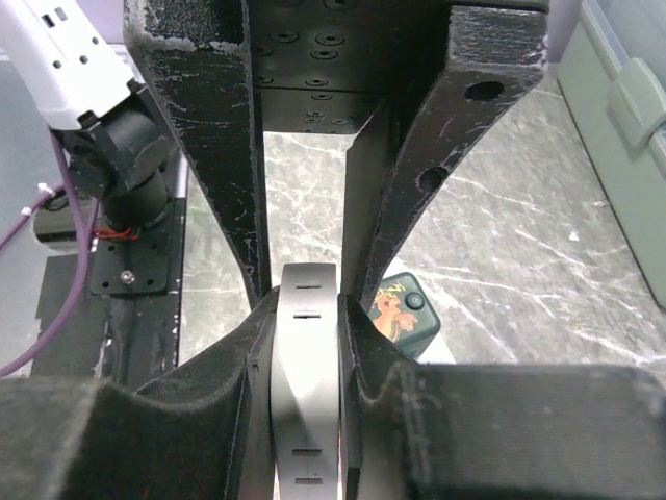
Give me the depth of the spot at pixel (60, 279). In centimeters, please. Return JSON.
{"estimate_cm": 42.3}
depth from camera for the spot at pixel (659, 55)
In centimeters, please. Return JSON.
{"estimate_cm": 47.4}
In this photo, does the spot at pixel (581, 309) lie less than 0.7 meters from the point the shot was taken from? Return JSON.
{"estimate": true}
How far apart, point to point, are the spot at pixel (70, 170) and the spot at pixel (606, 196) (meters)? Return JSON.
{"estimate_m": 0.589}
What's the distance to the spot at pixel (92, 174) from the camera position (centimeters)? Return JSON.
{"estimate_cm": 36.1}
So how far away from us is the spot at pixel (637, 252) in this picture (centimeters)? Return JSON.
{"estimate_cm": 50.3}
